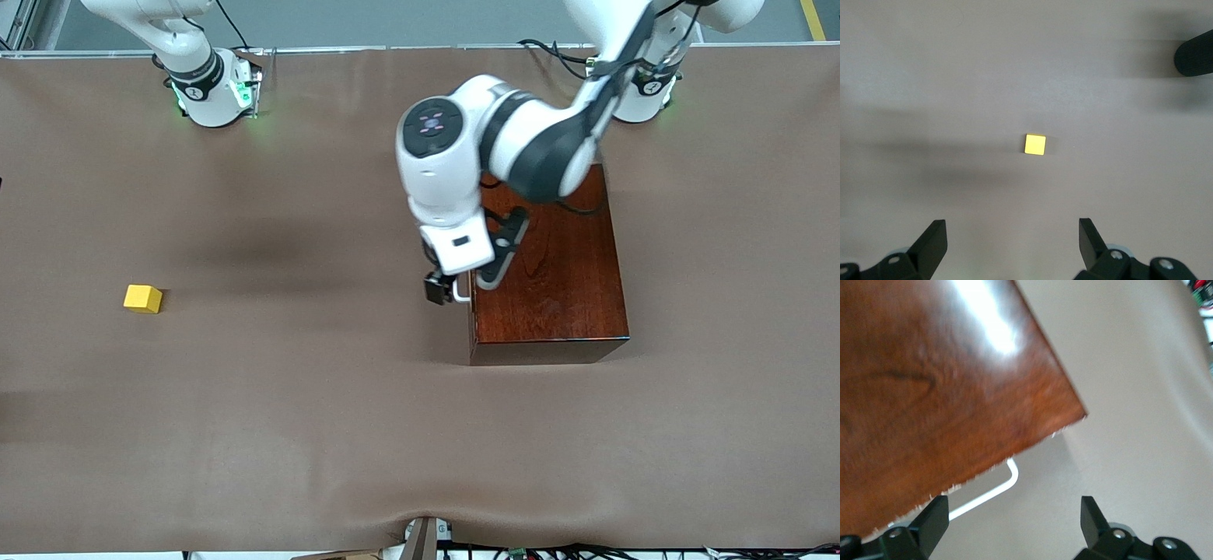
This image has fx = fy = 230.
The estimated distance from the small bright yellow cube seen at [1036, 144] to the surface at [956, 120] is 9.1 inches.
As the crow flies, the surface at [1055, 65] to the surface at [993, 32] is 7.4 inches.
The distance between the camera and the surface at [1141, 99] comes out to 24.3 inches.
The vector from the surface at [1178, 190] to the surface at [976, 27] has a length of 28.7 inches.
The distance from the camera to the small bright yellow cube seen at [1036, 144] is 23.6 inches.
